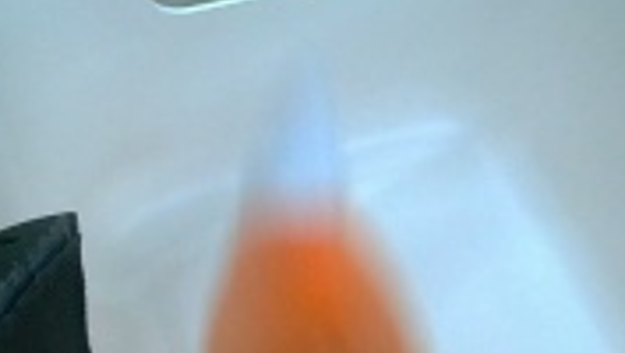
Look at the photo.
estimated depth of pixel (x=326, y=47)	25.0 cm
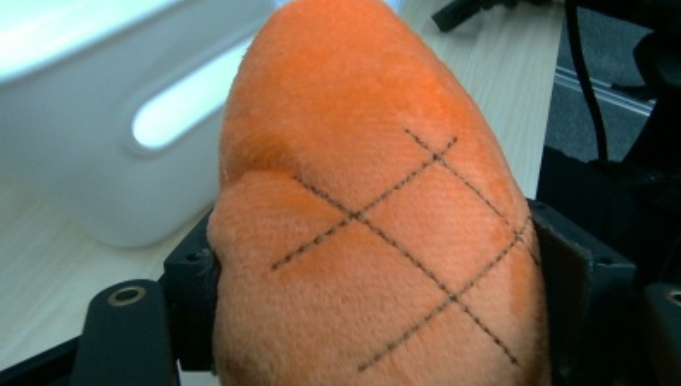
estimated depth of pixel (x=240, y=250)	6.6 cm
